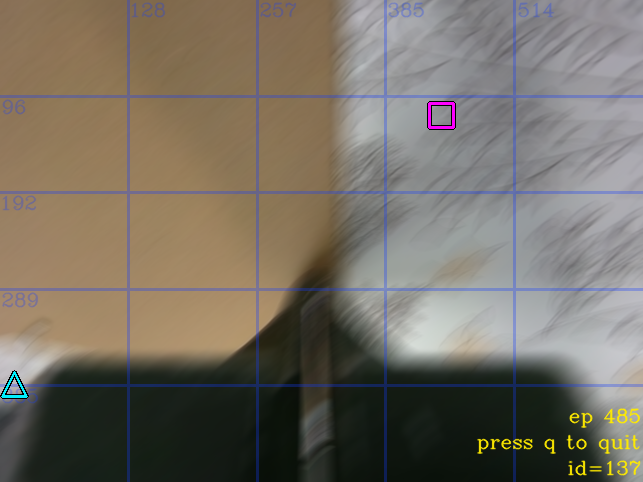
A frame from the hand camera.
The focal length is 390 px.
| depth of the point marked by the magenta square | 10 cm |
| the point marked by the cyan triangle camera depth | 40 cm |
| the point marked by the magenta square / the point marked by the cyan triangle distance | 49 cm |
